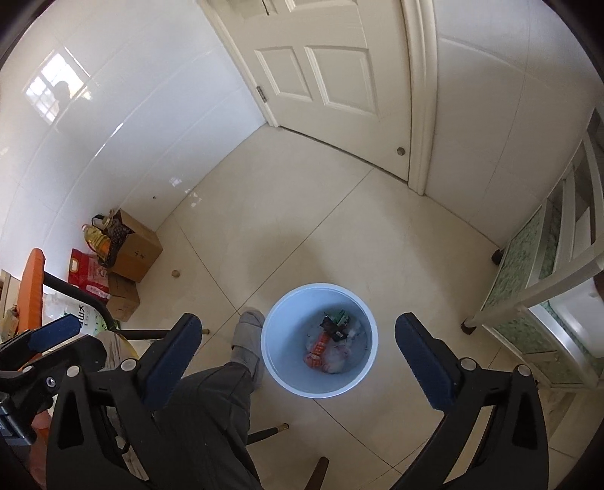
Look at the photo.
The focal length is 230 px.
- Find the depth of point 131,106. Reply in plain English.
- The distance from the camera to point 131,106 is 69.1 centimeters.
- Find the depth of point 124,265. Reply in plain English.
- The distance from the camera to point 124,265 is 92.0 centimeters.
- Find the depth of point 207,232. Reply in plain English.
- The distance from the camera to point 207,232 is 101.6 centimeters.
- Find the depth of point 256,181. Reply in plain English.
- The distance from the camera to point 256,181 is 105.5 centimeters.
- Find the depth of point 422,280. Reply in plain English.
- The distance from the camera to point 422,280 is 65.5 centimeters.
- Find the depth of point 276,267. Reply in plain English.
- The distance from the camera to point 276,267 is 82.8 centimeters.
